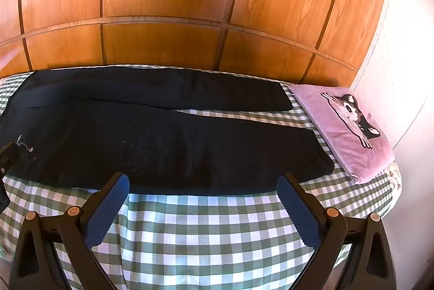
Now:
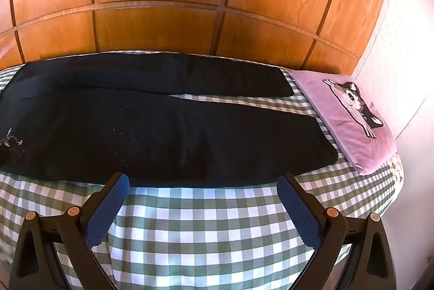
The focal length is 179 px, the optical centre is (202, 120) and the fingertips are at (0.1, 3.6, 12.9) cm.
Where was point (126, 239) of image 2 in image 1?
[137, 241]
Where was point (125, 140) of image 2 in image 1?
[133, 151]
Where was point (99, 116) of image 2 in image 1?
[108, 128]
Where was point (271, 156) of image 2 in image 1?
[270, 166]
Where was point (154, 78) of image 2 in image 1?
[160, 93]
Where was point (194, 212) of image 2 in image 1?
[199, 217]
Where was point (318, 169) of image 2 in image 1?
[314, 179]
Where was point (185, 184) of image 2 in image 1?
[190, 192]
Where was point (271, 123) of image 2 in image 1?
[271, 136]
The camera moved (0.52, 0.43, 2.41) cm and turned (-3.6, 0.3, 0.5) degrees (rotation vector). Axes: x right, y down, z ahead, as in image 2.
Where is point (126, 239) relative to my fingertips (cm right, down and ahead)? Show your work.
Same point in image 1: (137, 241)
Lens distortion: too large to triangulate
Depth ≈ 15.5 cm
Right of the camera ≈ -8.6 cm
Down from the camera ≈ 13.4 cm
From the fingertips = (right, down, depth) − fingertips = (-8.6, 13.4, 15.5) − (0.1, 3.6, 12.9) = (-8.7, 9.8, 2.6) cm
Would closing now pinch that exact spot? no
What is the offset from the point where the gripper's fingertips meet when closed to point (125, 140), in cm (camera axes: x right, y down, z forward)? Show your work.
Same point in image 1: (133, 151)
Lens distortion: small
Without the rotation = (133, 151) rotated by (3.6, -0.3, -0.5) degrees = (133, 140)
Shift in x = 133 − 125 = 8 px, too small to triangulate
Depth ≈ 24.9 cm
Right of the camera ≈ -11.6 cm
Down from the camera ≈ 3.0 cm
From the fingertips = (right, down, depth) − fingertips = (-11.6, 3.0, 24.9) − (0.1, 3.6, 12.9) = (-11.7, -0.6, 12.0) cm
Would closing now pinch that exact spot? no
